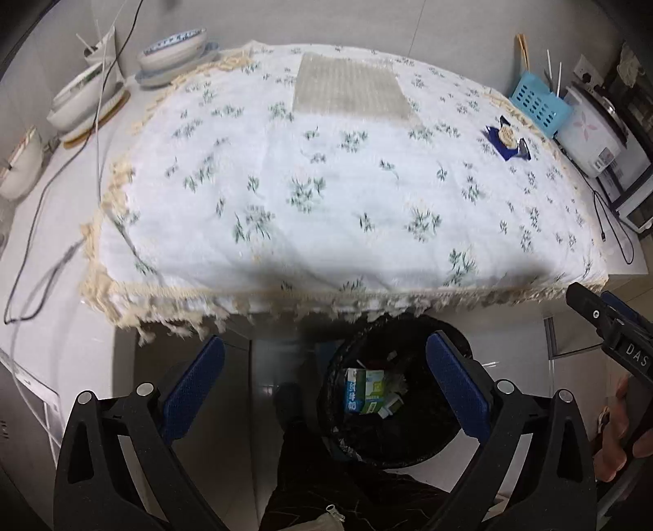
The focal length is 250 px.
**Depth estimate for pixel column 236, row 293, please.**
around 20.9 centimeters

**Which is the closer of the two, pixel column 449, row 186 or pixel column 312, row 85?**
pixel column 449, row 186

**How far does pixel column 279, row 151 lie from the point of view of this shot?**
around 24.8 centimeters

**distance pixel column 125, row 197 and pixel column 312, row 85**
around 30.9 centimeters

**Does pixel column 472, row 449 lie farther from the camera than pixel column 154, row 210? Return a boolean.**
true

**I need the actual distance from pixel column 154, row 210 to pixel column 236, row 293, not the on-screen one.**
around 12.4 centimeters

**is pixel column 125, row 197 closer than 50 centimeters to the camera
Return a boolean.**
true

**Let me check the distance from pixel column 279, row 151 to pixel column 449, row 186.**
around 19.4 centimeters

